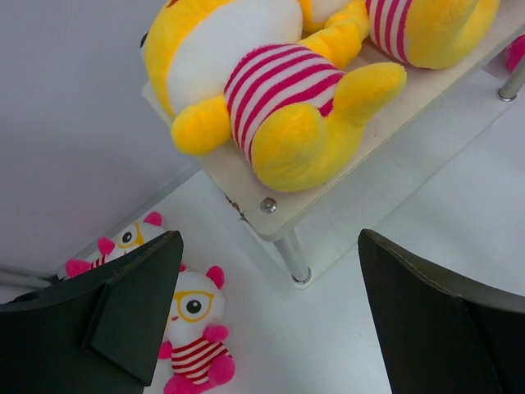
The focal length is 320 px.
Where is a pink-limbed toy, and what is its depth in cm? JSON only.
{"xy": [203, 364], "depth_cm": 46.5}
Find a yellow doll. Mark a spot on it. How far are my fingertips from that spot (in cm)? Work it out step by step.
Where the fingertips would meet: at (268, 238), depth ~ 14.9 cm
Yellow doll: at (232, 69), depth ~ 20.0 cm
Forward = object depth - fingertip depth = 20.0 - 14.9 = 5.1 cm
Right of the fingertips ~ -2.2 cm
Down from the fingertips ~ -9.9 cm
Straight-line distance = sqrt(forward**2 + right**2 + down**2) = sqrt(5.1**2 + (-2.2)**2 + (-9.9)**2) = 11.4 cm
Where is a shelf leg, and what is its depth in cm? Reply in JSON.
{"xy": [289, 246], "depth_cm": 30.5}
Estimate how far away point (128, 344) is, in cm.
9.5
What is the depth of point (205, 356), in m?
0.467
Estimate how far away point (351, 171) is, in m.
0.232
